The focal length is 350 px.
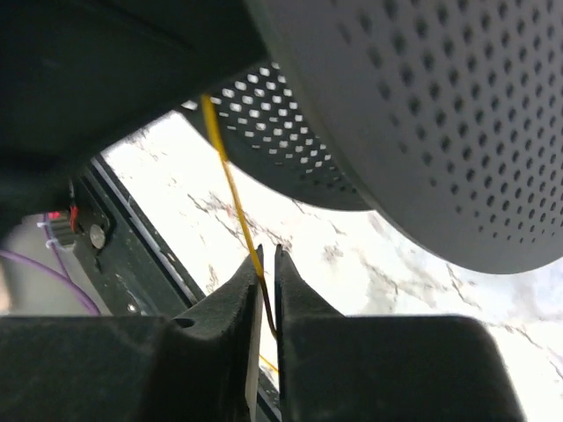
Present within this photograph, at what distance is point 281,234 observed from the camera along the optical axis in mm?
290

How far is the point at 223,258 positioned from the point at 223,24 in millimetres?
264

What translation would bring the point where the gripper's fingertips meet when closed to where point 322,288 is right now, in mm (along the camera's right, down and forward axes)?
(37, 41, 128)

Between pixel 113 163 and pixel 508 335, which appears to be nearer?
pixel 508 335

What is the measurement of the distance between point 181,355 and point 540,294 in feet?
0.740

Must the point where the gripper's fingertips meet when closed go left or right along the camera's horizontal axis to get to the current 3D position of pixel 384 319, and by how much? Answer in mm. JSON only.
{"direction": "right", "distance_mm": 16}

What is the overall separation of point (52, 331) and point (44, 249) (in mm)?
611

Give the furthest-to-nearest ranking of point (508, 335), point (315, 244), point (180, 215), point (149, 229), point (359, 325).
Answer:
point (149, 229)
point (180, 215)
point (315, 244)
point (508, 335)
point (359, 325)

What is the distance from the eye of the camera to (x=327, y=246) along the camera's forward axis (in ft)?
0.881

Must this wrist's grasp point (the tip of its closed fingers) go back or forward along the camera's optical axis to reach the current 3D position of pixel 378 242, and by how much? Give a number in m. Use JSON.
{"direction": "forward", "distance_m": 0.097}

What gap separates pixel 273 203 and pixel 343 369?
261 millimetres

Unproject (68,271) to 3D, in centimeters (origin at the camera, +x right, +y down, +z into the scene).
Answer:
(-31.7, 8.6, 50.3)

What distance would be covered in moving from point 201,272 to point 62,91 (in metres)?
0.294

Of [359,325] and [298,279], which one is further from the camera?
[298,279]

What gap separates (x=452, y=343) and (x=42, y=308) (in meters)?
0.692

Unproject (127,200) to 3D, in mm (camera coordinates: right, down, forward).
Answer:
(-186, -14, 410)

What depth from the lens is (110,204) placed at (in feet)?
1.392

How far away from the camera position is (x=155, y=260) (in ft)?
1.299

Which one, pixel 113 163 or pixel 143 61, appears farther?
pixel 113 163

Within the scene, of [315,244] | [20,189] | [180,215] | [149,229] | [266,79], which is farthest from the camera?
[149,229]

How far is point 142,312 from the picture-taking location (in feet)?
1.358

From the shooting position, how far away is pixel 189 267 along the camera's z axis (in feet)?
1.180

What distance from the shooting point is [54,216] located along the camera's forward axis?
0.498 meters

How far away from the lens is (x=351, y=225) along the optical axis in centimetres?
25.5

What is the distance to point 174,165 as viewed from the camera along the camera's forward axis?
1.144 ft

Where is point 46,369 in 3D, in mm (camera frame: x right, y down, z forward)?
(-22, 14, 31)

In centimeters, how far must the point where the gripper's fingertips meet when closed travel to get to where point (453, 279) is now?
13.9
